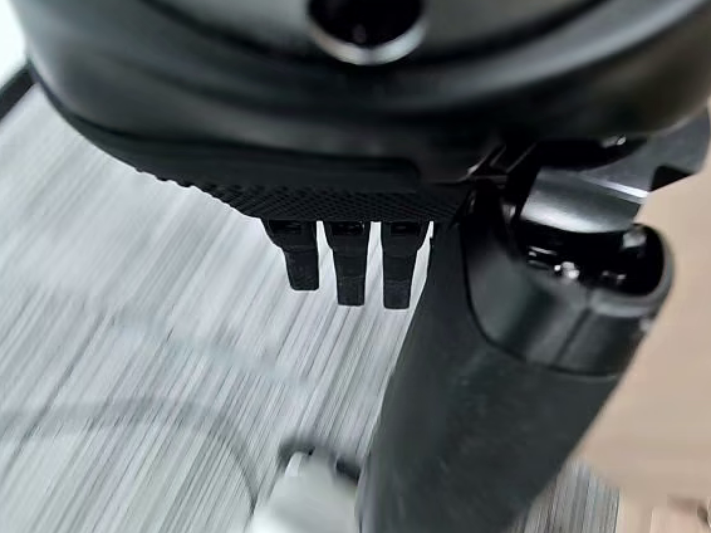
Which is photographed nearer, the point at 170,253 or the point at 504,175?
the point at 504,175

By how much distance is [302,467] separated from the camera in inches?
20.55

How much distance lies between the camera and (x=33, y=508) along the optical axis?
1.628ft

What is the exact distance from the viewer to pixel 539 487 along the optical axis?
0.217 feet

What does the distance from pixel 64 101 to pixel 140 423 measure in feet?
1.980

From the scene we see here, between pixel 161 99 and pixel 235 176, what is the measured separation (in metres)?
0.015

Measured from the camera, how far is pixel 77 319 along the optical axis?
595mm

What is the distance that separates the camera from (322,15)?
0.047 meters

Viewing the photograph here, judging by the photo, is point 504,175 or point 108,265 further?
point 108,265

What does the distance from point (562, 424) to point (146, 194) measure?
0.758 m

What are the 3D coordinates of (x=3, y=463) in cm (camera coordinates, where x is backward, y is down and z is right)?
(-51.3, 25.9, -46.3)

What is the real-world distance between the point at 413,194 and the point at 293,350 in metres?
0.566

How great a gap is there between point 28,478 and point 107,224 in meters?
0.378

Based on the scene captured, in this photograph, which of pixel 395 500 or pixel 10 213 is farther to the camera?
pixel 10 213

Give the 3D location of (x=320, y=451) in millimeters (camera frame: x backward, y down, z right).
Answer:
(-545, 271, -50)

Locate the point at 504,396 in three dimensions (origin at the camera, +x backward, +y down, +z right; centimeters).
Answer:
(-5.9, 2.1, 2.4)

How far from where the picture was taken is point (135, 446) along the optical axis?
0.532 meters

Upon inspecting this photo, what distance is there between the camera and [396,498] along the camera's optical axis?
0.080m

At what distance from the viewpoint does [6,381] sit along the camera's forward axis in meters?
0.552

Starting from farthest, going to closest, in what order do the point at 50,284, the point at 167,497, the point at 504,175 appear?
the point at 50,284, the point at 167,497, the point at 504,175

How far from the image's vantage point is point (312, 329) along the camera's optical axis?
619 millimetres

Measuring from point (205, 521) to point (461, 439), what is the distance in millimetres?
575

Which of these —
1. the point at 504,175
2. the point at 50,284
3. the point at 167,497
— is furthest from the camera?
the point at 50,284
